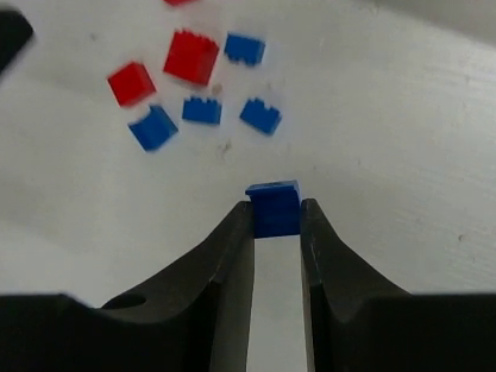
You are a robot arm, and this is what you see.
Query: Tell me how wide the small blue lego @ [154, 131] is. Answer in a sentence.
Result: The small blue lego @ [154, 131] is approximately 18 millimetres in width.
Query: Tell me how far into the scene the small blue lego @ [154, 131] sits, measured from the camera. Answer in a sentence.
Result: The distance from the camera to the small blue lego @ [154, 131] is 217 millimetres.
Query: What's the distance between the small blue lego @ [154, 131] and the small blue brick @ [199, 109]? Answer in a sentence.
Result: distance from the small blue lego @ [154, 131] to the small blue brick @ [199, 109] is roughly 25 millimetres
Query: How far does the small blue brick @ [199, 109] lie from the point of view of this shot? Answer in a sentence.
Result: Measured from the camera, the small blue brick @ [199, 109] is 211 millimetres away.
